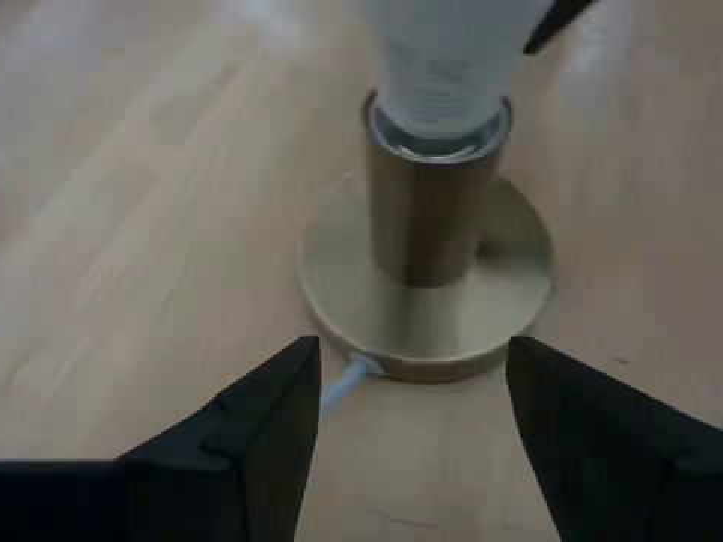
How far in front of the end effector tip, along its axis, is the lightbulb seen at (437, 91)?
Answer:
3 cm ahead.
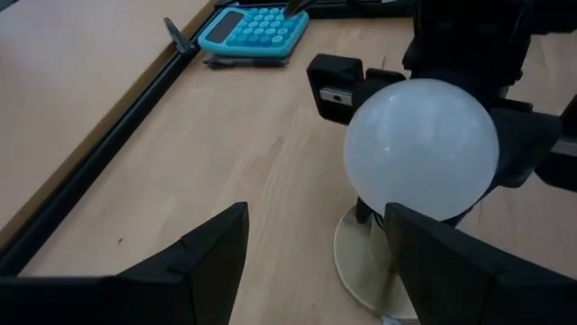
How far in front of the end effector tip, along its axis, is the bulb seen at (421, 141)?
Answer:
2 cm ahead.
